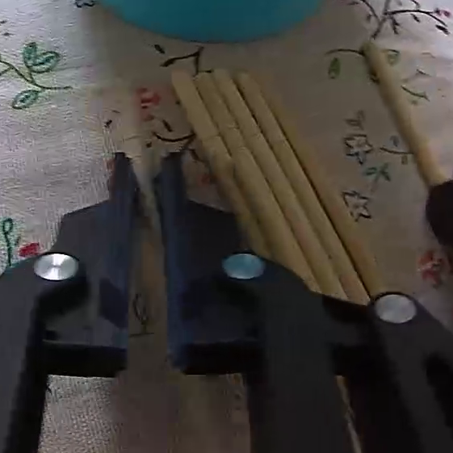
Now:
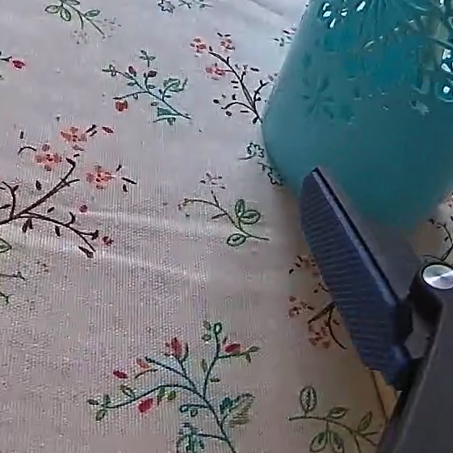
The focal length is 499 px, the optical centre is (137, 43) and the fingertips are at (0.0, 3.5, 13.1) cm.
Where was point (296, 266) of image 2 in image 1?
[115, 114]
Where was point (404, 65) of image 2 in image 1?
out of view
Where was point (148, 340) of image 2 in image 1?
out of view
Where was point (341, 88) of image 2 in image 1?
out of view
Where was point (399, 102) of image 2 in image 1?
out of view
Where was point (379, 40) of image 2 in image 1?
out of view
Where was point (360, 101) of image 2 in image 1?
out of view
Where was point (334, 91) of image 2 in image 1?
out of view
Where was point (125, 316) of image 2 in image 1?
out of view
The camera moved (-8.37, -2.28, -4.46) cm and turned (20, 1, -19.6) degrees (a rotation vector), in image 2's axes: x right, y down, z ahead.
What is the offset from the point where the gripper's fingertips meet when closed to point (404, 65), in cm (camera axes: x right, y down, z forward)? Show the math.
Match in image 1: out of view, so can't triangulate
Depth by eye ~ 14.5 cm
Right of the camera ~ 8.6 cm
Down from the camera ~ 0.7 cm
From the fingertips = (right, down, depth) - fingertips = (8.6, 0.7, 14.5) - (0.0, 3.5, 13.1) = (8.6, -2.8, 1.4) cm
Between the fingers? no
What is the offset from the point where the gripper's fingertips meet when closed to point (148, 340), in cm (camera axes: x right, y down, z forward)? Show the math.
Match in image 1: out of view, so can't triangulate
Depth by eye ~ 13.6 cm
Right of the camera ~ 0.4 cm
Down from the camera ~ 9.3 cm
From the fingertips = (right, down, depth) - fingertips = (0.4, 9.3, 13.6) - (0.0, 3.5, 13.1) = (0.4, 5.8, 0.5) cm
Between the fingers? no
